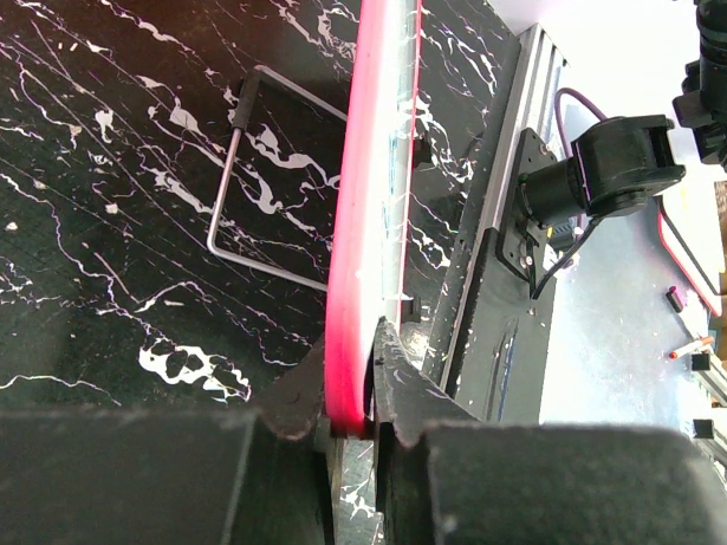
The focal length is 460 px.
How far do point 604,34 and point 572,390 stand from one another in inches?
20.31

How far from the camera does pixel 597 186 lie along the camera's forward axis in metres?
0.434

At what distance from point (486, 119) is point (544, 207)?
0.400 feet

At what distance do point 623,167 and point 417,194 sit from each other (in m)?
0.188

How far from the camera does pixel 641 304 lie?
67.5 centimetres

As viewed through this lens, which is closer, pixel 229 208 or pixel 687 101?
pixel 229 208

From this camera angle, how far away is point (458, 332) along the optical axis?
1.419 ft

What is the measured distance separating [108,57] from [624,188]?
424 mm

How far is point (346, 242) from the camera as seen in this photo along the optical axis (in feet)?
0.261

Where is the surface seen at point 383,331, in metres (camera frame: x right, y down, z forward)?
(0.006, 0.017, 0.131)

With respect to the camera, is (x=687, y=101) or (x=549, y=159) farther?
(x=549, y=159)

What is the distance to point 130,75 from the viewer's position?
28.8 cm

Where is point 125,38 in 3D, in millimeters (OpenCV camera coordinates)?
(-152, -150, 291)

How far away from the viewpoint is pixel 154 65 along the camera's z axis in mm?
299

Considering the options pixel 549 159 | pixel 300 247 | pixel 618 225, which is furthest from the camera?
pixel 618 225

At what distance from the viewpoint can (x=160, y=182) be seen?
0.935 feet

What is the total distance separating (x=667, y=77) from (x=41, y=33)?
810 mm

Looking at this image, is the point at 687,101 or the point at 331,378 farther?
the point at 687,101

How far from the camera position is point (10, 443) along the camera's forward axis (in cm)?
3.3

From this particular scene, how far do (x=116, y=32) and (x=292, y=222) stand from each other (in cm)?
16.3

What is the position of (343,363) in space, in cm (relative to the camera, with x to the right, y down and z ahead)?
(-0.4, 1.6, 8.2)

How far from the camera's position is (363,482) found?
1.070ft

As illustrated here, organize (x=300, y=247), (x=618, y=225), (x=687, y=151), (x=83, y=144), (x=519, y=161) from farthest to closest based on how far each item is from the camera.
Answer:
(x=618, y=225)
(x=519, y=161)
(x=687, y=151)
(x=300, y=247)
(x=83, y=144)
